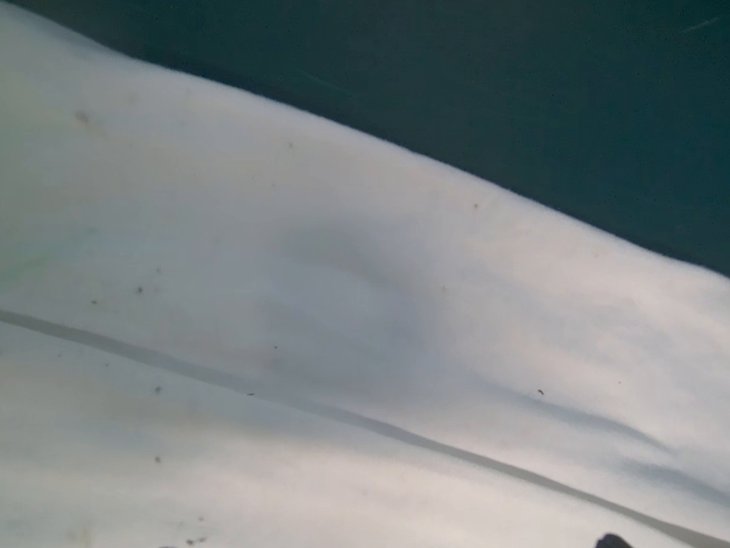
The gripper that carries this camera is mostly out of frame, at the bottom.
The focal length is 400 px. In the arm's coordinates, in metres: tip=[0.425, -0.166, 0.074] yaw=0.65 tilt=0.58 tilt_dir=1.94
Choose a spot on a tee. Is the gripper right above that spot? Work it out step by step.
Tee: at (249, 284)
Spot straight below the gripper: (346, 469)
Error right in the image ≈ -0.037 m
Error up in the image ≈ 0.066 m
Image right, in the arm's axes = (cos(yaw), sin(yaw)) = (cos(0.65), sin(0.65)) = (0.796, 0.605)
Image up, in the arm's axes = (-sin(yaw), cos(yaw)) = (-0.605, 0.796)
Move = error right · image right + error up · image up = -0.037 · (0.796, 0.605) + 0.066 · (-0.605, 0.796) = (-0.069, 0.030) m
New position = tip + move = (0.425, -0.166) + (-0.069, 0.030) = (0.356, -0.136) m
Length of the move = √((-0.069)² + 0.030²) = 0.075 m
Lined up (within 0.02 m)? 0.075 ≥ 0.02, so no
